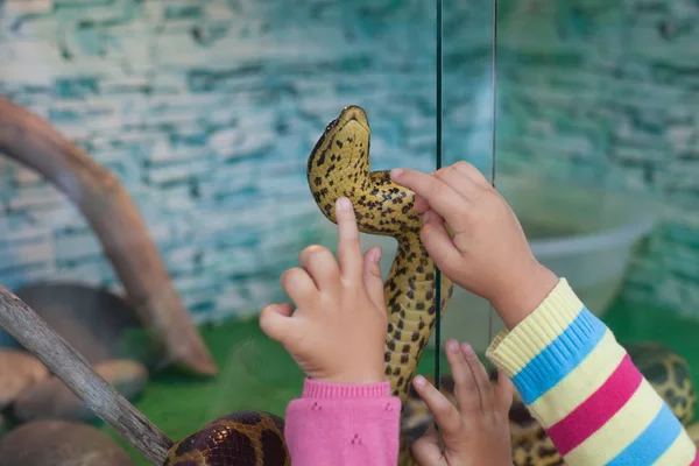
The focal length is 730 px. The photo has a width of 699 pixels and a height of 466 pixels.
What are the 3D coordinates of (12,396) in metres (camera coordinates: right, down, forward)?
(-0.47, 0.23, 1.02)

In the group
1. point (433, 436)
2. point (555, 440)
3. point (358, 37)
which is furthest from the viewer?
point (358, 37)

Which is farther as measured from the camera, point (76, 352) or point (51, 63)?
point (51, 63)

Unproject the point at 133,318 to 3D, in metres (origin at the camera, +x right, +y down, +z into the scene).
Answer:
(-0.33, 0.13, 1.12)

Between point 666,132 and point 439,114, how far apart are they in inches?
31.8

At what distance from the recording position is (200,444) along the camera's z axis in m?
0.57

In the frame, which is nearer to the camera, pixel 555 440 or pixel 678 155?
pixel 555 440

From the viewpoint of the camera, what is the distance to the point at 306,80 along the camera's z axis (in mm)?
1013

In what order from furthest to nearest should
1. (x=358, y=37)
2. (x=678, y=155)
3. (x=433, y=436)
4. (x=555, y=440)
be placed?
(x=678, y=155)
(x=358, y=37)
(x=433, y=436)
(x=555, y=440)

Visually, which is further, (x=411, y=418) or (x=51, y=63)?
(x=51, y=63)

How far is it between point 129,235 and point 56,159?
0.16 m

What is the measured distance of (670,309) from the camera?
3.68 feet

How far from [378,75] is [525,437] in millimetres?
493

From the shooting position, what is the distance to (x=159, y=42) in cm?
109

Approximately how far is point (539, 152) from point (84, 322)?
2.39ft

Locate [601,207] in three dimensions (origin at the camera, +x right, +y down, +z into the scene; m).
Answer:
(0.41, -0.04, 1.18)

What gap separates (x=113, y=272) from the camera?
3.74ft

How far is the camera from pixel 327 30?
1.03m

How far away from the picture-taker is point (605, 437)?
1.58 ft

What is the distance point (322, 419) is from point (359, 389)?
0.10 feet

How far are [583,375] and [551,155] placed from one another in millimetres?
726

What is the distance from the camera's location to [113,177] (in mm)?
1137

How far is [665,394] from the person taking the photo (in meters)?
0.85
